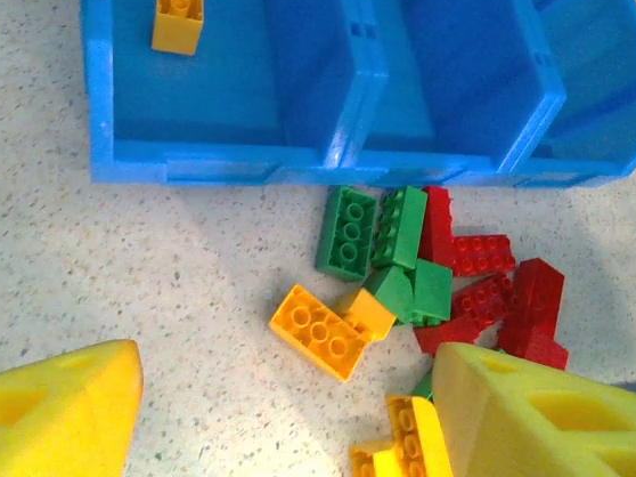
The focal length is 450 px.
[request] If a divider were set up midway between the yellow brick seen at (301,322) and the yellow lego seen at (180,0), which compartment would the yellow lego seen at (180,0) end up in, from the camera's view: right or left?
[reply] left
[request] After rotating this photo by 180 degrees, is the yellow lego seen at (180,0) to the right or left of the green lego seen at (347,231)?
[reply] right
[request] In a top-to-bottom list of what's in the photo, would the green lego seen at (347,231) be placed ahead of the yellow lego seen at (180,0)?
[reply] no
